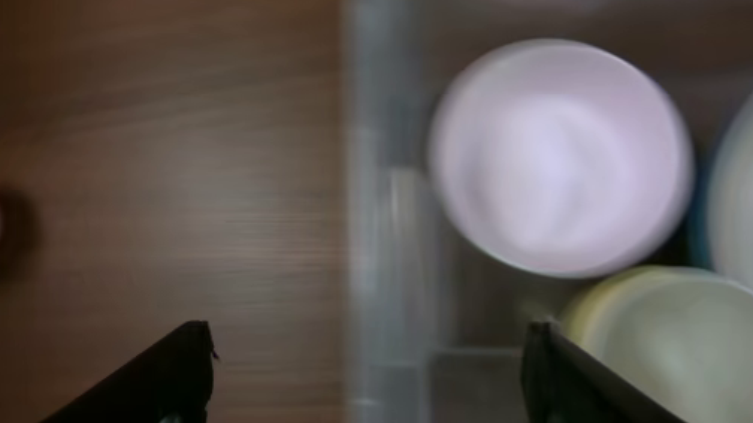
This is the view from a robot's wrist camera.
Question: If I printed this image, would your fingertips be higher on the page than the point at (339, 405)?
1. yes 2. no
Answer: 1

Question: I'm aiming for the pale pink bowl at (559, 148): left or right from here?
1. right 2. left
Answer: 1

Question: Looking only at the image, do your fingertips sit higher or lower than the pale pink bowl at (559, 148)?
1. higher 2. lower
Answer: 2

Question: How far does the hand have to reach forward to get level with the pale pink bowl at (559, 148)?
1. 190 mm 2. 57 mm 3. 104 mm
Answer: 1

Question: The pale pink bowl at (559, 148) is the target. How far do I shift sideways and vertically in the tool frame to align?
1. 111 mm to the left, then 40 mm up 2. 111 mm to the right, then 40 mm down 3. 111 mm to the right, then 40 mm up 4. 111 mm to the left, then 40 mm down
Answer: 2

